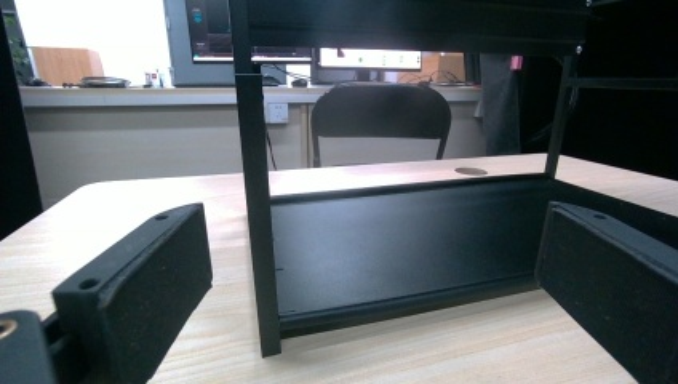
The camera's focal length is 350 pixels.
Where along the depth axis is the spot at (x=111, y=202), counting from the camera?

The depth is 482 mm.

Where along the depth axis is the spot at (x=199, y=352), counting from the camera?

The depth is 208 mm.

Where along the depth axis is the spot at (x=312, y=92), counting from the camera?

The depth is 1578 mm.

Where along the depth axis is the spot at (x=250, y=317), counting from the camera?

The depth is 242 mm.

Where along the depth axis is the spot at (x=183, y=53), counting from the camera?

The depth is 1820 mm.

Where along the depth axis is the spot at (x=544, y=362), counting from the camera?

The depth is 198 mm.

